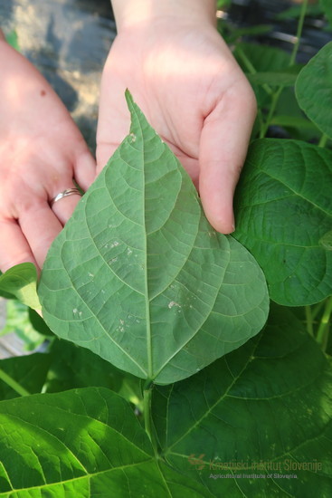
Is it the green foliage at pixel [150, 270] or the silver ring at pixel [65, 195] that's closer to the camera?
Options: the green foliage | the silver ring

the green foliage

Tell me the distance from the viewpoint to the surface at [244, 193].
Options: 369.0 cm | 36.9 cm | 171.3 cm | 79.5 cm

36.9 cm

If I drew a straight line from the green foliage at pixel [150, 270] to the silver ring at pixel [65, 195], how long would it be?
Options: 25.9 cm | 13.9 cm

13.9 cm

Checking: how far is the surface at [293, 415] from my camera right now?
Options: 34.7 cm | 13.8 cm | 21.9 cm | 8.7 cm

34.7 cm

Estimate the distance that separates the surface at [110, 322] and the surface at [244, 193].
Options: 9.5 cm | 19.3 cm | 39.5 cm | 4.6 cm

9.5 cm

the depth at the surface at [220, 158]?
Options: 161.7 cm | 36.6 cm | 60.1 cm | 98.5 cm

36.6 cm

